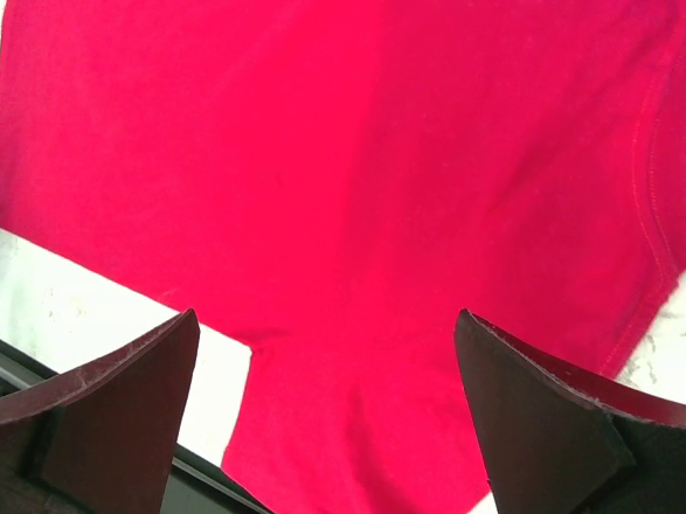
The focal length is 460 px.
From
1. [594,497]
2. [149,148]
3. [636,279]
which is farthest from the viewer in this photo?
[149,148]

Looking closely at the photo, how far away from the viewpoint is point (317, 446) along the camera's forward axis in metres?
0.332

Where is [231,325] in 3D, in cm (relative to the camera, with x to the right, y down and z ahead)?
(-9.0, 5.5, 36.5)

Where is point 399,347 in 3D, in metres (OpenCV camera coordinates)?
(0.038, 0.061, 0.310)

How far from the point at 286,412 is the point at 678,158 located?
29.5cm

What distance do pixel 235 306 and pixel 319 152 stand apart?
5.47 inches

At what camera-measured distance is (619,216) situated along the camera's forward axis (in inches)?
10.00

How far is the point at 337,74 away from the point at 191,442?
322 millimetres

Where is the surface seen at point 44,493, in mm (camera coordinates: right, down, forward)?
(-46, 37, 69)

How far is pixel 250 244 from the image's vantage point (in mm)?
358

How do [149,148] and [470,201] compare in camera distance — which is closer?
[470,201]

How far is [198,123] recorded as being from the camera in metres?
0.378

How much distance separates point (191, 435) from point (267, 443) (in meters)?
0.080

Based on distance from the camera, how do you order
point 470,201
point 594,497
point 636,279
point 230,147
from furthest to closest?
point 230,147, point 470,201, point 636,279, point 594,497

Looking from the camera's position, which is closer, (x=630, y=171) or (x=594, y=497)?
(x=594, y=497)

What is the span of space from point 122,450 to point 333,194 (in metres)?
0.248

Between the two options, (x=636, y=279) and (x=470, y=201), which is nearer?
(x=636, y=279)

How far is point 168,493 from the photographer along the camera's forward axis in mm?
394

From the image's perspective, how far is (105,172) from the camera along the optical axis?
1.396 feet

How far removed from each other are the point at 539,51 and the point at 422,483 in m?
0.280

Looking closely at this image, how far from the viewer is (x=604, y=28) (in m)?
0.257

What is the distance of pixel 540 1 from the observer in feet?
0.890

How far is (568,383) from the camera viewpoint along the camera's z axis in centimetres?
8.8
